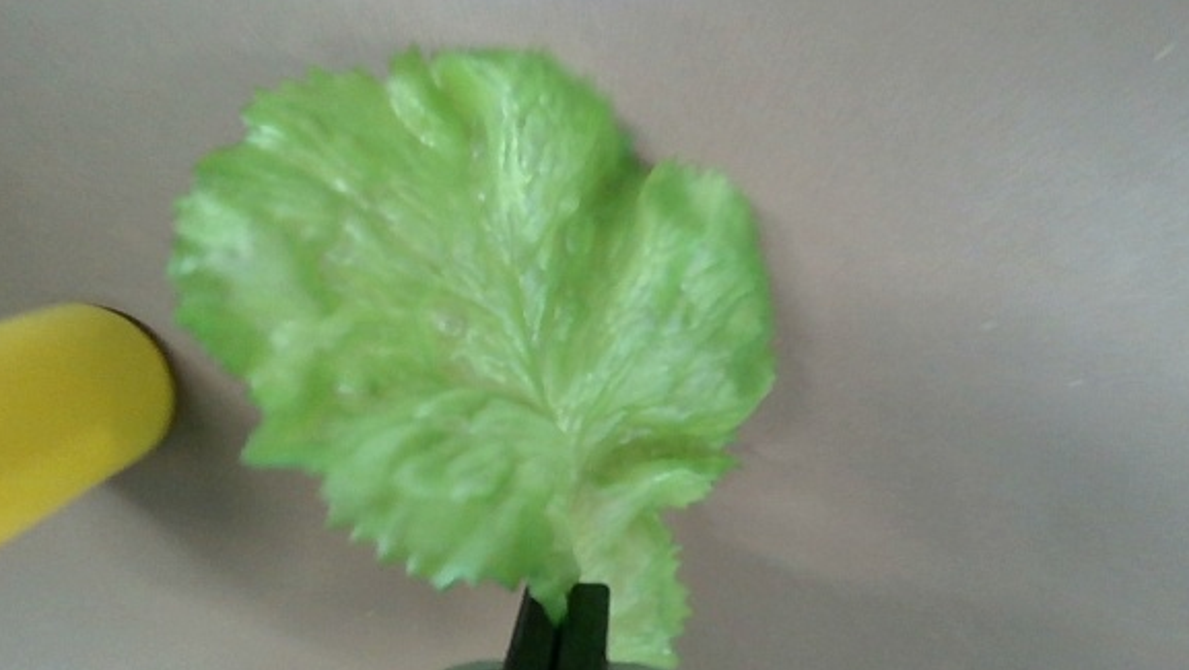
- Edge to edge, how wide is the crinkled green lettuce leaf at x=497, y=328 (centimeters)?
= 11.9
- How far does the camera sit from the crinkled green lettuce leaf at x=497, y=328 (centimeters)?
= 15.6
